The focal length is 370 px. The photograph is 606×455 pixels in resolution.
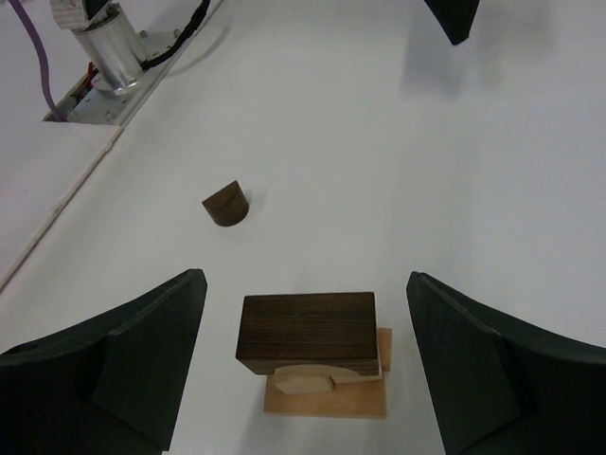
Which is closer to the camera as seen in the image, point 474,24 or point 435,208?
point 435,208

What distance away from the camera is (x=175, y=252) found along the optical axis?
0.324 meters

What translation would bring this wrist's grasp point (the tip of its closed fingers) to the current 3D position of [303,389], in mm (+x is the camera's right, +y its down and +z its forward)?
(-1, 69, 66)

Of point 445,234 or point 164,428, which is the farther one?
point 445,234

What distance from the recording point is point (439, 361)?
115 mm

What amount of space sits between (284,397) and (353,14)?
483 millimetres

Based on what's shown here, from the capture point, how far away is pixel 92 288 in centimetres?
31.9

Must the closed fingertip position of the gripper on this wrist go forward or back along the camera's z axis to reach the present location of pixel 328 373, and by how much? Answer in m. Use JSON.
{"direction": "forward", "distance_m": 0.036}

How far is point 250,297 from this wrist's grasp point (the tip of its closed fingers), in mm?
35

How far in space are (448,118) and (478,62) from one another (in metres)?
0.095

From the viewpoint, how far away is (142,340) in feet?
0.314

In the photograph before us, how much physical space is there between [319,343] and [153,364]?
7.2 centimetres

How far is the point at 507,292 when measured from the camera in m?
0.254

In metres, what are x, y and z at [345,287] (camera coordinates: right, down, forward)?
(0.026, 0.041, 0.277)

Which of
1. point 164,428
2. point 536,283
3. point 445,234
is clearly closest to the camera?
point 164,428

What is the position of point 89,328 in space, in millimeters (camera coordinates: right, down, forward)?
(-55, 24, 92)

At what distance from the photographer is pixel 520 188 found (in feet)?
0.981

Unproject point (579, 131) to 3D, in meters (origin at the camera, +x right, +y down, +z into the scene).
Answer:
(0.235, -0.088, 0.320)

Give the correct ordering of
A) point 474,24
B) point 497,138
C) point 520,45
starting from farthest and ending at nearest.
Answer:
point 474,24 > point 520,45 > point 497,138

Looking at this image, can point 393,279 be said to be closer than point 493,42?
Yes

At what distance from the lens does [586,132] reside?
31.9 centimetres

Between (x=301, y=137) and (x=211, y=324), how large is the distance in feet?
0.667

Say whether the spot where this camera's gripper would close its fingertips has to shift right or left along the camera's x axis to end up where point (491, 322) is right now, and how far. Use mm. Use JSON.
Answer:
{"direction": "right", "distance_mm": 50}

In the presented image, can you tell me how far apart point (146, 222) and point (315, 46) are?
30.2 cm

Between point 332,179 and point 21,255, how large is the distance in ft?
0.999

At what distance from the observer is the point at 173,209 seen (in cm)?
35.3

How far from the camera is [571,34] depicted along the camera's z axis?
39.4 cm
